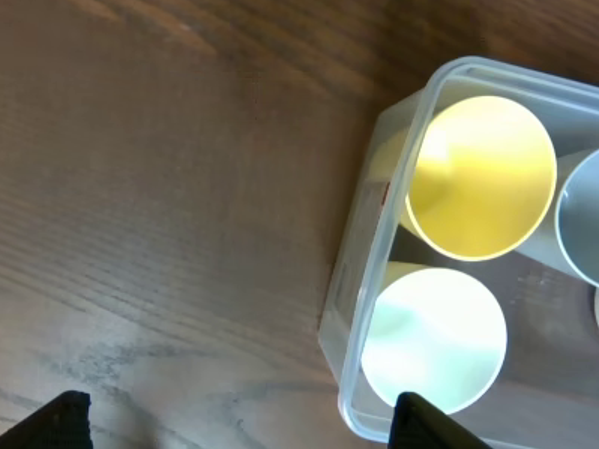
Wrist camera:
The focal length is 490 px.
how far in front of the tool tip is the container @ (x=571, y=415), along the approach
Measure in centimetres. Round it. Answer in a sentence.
The forward distance from the fingertips along the tool axis to the container @ (x=571, y=415) is 19 centimetres.
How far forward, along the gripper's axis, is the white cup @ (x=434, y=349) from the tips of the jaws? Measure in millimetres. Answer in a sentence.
Counting only the direction the gripper points, the white cup @ (x=434, y=349) is ahead of the jaw tips by 127 millimetres.
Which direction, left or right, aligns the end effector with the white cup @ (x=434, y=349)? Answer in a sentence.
Horizontally, the white cup @ (x=434, y=349) is offset from the gripper to the right.
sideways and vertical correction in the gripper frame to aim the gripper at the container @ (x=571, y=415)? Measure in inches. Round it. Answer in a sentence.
In the gripper's own frame, pointing the fingers straight at the container @ (x=571, y=415) calls for a shift of 10 inches right and 8 inches down.
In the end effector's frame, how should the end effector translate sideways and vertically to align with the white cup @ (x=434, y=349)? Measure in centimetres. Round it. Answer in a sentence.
The in-plane displacement from the gripper axis to the white cup @ (x=434, y=349) amounts to 10 centimetres right and 8 centimetres down.
